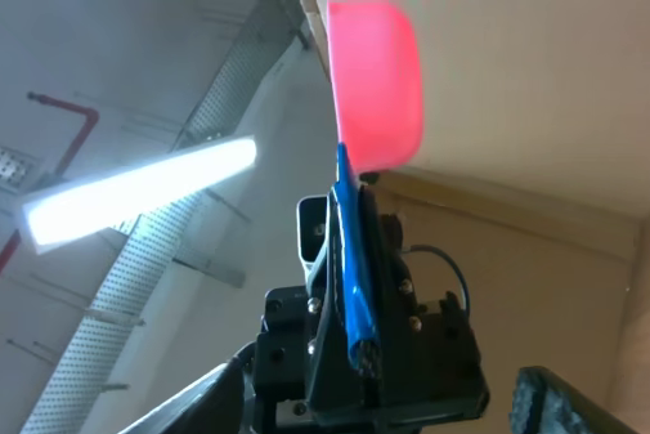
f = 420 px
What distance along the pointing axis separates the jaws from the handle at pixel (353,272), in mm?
43 mm or so.
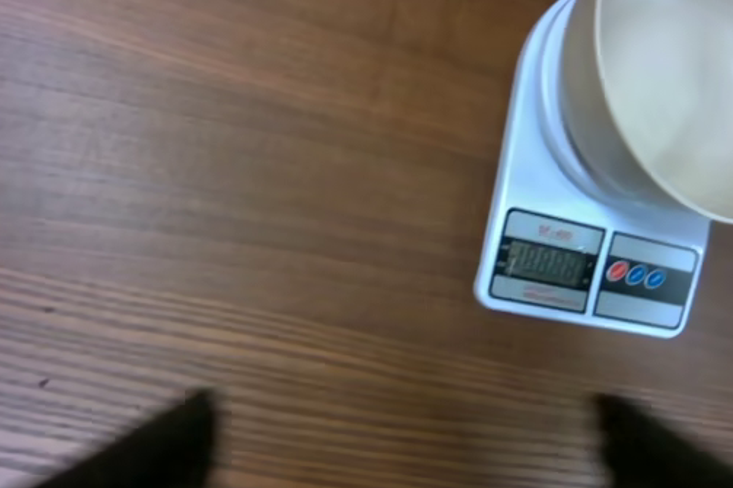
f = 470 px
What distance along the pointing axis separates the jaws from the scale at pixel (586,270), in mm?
189 mm or so.
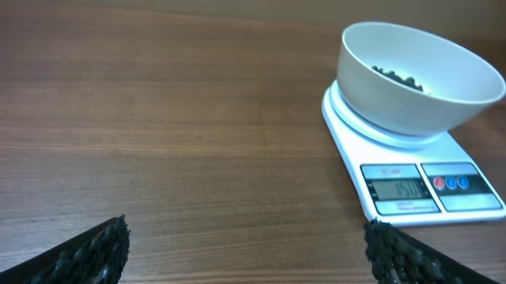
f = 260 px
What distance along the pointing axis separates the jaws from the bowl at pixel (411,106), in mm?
152 mm or so.
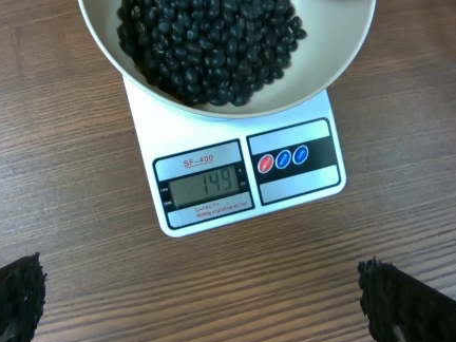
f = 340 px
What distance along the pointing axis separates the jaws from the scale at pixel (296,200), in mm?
157 mm or so.
